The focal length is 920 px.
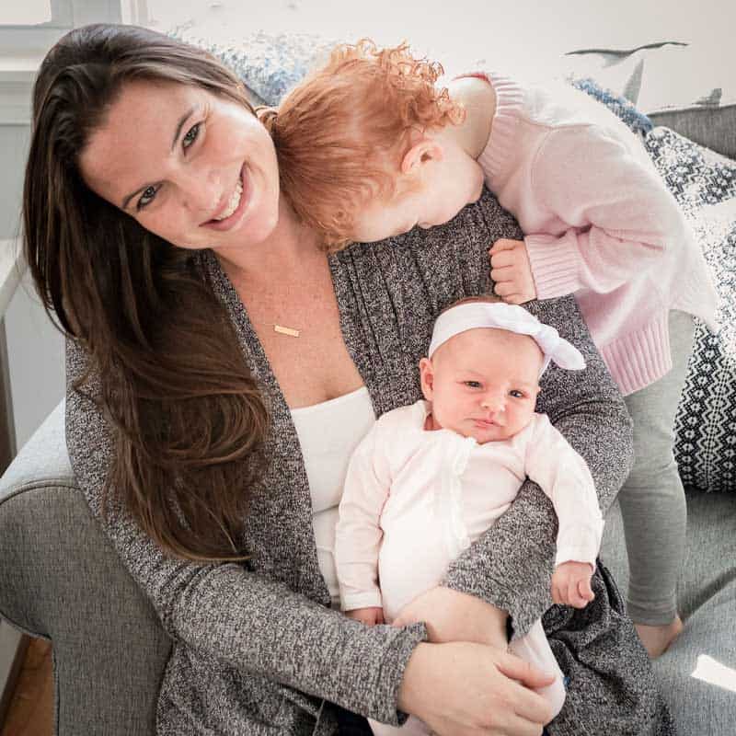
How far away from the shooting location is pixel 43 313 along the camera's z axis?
7.04 feet

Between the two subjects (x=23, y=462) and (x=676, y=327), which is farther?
(x=676, y=327)

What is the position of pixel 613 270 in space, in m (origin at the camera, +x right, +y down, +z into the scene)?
(0.34, -0.14, 1.28)

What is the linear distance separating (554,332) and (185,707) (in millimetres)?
680

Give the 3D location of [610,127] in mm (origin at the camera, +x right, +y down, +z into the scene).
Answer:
(350, -347, 1328)

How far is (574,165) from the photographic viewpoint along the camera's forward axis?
1.24 meters

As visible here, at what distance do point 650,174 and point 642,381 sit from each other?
349 millimetres

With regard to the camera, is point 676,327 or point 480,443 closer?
point 480,443

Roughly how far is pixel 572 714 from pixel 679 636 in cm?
44

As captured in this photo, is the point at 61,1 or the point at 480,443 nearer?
the point at 480,443

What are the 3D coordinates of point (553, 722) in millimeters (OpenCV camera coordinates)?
(234, 448, 1163)

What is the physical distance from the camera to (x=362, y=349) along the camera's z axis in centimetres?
128

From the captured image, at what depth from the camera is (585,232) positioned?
4.37 feet

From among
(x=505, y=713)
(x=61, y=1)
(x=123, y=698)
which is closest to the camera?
(x=505, y=713)

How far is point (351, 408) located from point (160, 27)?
1218mm

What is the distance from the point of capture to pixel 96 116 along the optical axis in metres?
1.05

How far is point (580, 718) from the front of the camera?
1.17 metres

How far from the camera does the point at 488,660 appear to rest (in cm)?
104

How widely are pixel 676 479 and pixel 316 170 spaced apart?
82 centimetres

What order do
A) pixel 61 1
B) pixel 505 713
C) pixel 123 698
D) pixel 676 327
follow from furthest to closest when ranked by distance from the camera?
pixel 61 1
pixel 676 327
pixel 123 698
pixel 505 713

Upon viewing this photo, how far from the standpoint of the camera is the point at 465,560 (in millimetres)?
1127

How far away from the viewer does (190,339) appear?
1233 millimetres

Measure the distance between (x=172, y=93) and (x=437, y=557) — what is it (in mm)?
646
